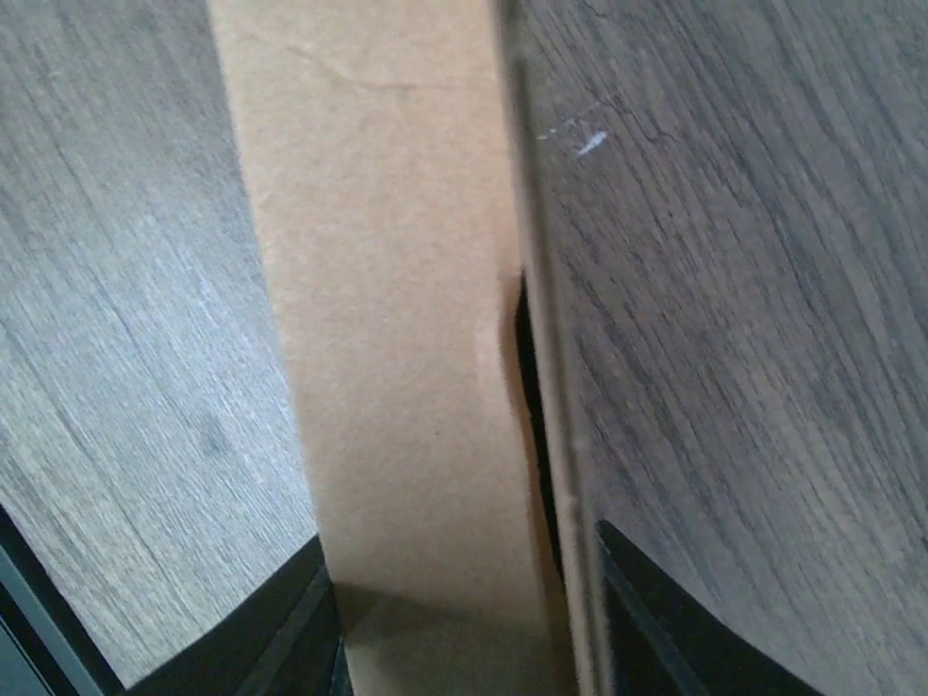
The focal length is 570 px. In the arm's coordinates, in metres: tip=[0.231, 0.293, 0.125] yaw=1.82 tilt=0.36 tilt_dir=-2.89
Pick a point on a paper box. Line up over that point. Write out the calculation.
Paper box: pixel (392, 363)
Going straight down, the gripper lands at: (470, 552)
Offset right in the image ≈ -0.010 m
Offset up in the image ≈ 0.034 m
Image right, in the arm's axes = (cos(yaw), sin(yaw)) = (cos(1.82), sin(1.82)) = (-0.247, 0.969)
Image up, in the arm's axes = (-sin(yaw), cos(yaw)) = (-0.969, -0.247)
Move = offset right × image right + offset up × image up = -0.010 × (-0.247, 0.969) + 0.034 × (-0.969, -0.247) = (-0.030, -0.018) m
Goal = tip + move = (0.231, 0.293) + (-0.030, -0.018) = (0.201, 0.275) m
Length of the move = √((-0.030)² + (-0.018)²) = 0.035 m
Lined up to begin with (within 0.02 m)? 0.035 ≥ 0.02, so no
